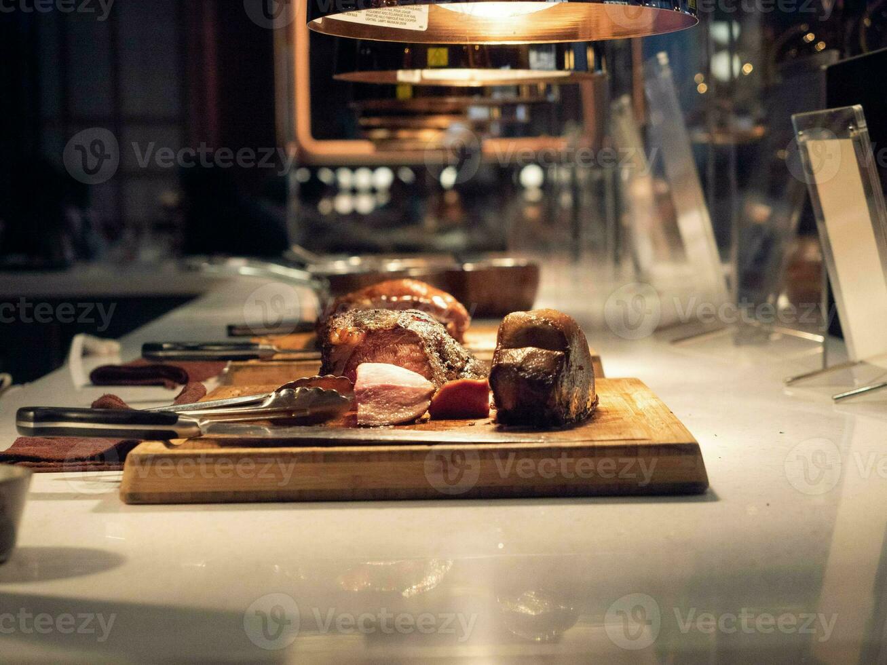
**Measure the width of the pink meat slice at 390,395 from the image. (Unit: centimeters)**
6 centimeters

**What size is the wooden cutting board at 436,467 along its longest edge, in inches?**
close to 17 inches

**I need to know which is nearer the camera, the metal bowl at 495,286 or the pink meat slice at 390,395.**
The pink meat slice is the nearer one.

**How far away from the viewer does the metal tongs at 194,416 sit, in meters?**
The depth is 1.30 meters.

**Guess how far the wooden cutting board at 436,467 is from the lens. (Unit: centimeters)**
Depth: 119 centimeters.

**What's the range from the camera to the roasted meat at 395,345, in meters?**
I'd say 1.38 meters.

